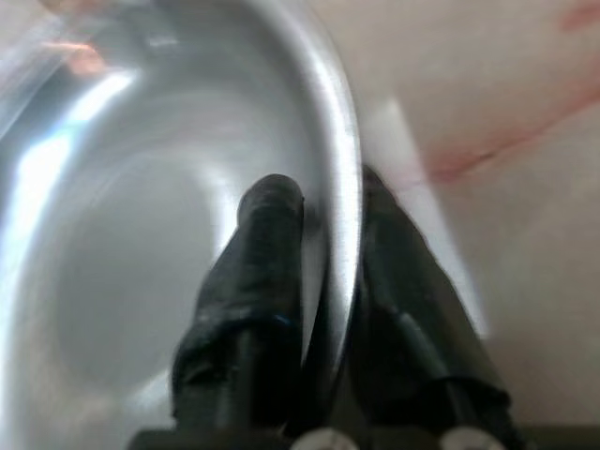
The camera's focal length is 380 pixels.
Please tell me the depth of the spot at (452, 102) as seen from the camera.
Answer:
Roughly 3.8 in from the viewpoint.
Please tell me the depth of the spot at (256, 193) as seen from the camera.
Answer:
Roughly 3.0 in from the viewpoint.
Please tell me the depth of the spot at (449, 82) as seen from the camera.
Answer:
Roughly 3.8 in from the viewpoint.
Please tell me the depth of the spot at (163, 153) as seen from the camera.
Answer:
Roughly 5.6 in from the viewpoint.
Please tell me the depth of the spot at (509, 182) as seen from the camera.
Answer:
Roughly 3.4 in from the viewpoint.
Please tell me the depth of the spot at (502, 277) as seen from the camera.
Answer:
Roughly 3.1 in from the viewpoint.
